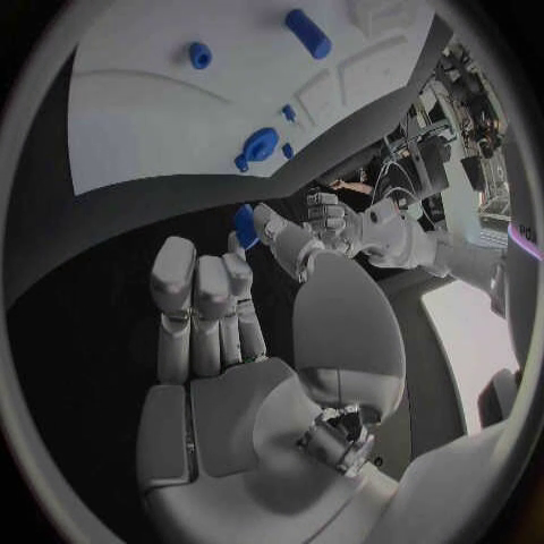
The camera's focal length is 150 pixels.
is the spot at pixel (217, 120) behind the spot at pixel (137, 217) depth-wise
no
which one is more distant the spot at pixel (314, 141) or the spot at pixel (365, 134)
spot at pixel (365, 134)
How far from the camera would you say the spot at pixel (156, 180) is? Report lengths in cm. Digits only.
16.4
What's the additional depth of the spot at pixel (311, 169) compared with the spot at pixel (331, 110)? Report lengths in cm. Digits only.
34.8
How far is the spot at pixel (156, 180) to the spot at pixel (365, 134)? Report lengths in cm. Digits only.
61.5
